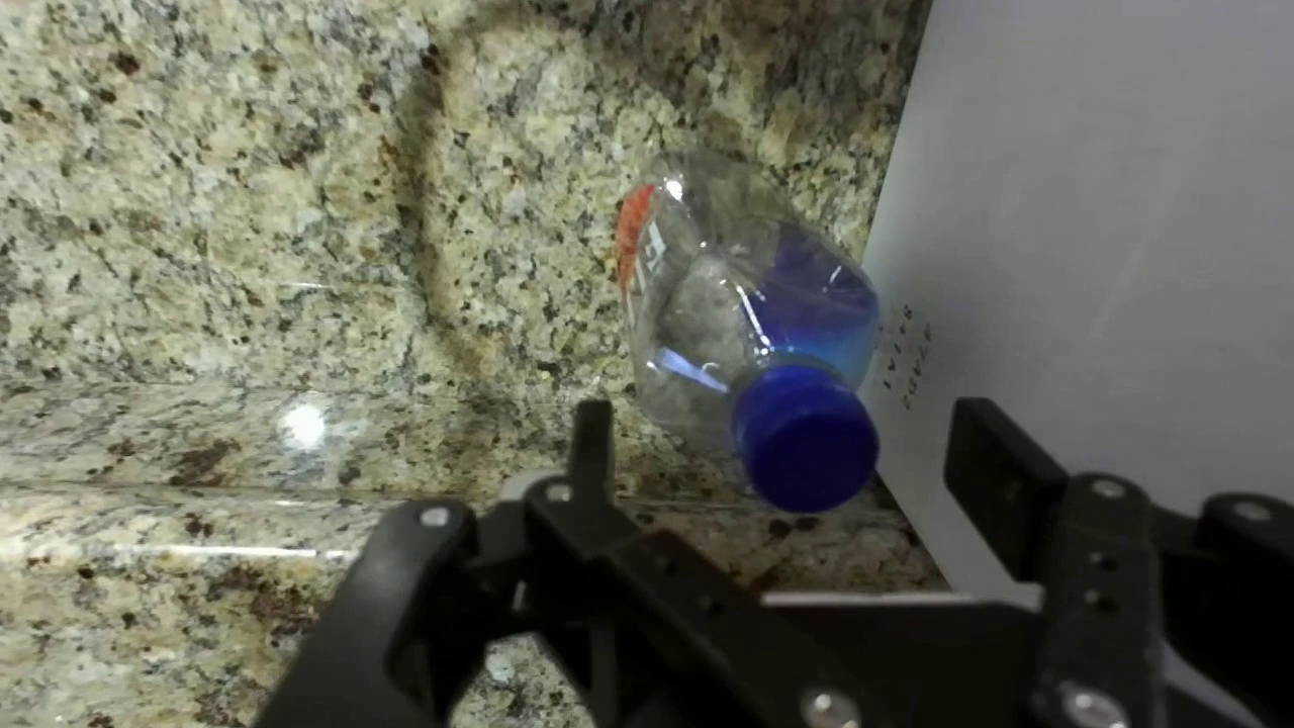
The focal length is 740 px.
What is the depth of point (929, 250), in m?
0.268
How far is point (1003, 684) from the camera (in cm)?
8.3
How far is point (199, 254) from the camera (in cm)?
30.1
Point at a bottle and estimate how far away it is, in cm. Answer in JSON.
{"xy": [752, 309], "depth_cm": 18.8}
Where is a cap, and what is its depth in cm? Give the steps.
Position in the image: (806, 438)
Edges: (770, 369), (837, 504)
Size in pixels = √((837 − 770)² + (504 − 369)²) = 151 px
True size ≈ 3.4 cm
Depth = focal length × true size ÷ size in pixels = 740 × 3.4 ÷ 151 = 16.7 cm
